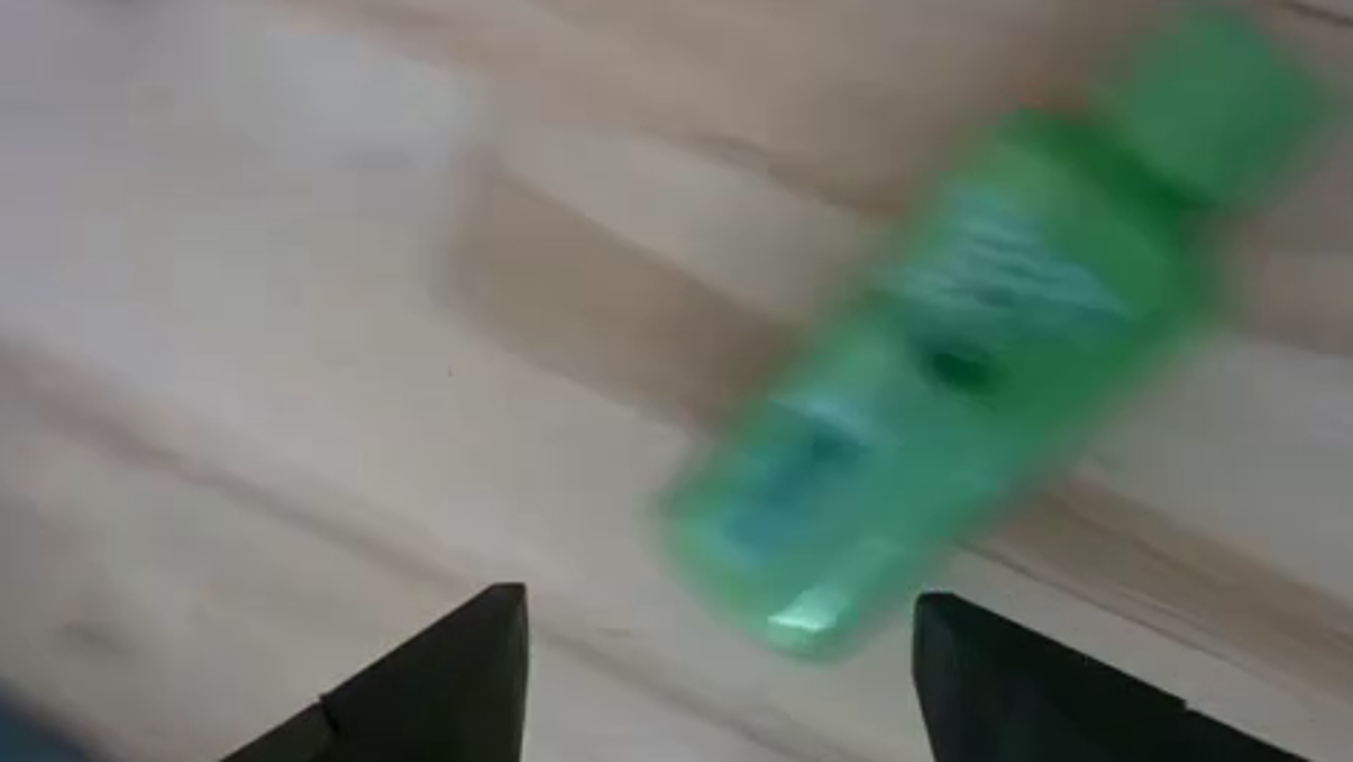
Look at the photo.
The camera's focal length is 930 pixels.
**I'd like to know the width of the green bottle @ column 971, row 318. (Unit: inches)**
Close to 1.2 inches.

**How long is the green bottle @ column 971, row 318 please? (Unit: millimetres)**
It measures roughly 92 millimetres.

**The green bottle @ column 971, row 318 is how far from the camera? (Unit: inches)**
The camera is 4.3 inches from the green bottle @ column 971, row 318.

